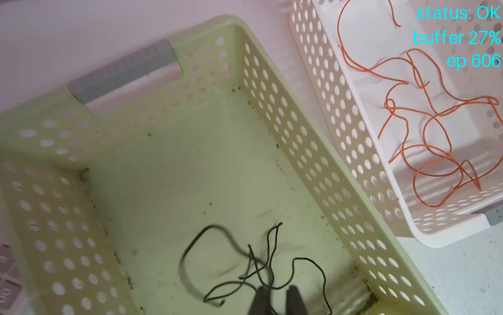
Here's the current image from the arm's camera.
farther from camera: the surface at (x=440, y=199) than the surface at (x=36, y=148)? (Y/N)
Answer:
Y
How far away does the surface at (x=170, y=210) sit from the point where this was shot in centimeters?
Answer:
24.3 cm
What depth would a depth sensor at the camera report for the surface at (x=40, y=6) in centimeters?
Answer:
32.5 cm
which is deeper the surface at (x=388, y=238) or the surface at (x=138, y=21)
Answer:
the surface at (x=138, y=21)
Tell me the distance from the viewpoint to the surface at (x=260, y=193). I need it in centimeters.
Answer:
24.7 cm
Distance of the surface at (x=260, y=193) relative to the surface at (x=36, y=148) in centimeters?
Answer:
18.9 cm
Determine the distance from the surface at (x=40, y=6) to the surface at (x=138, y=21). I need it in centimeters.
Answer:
11.6 cm
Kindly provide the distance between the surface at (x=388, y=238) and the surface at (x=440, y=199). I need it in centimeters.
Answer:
14.6 cm
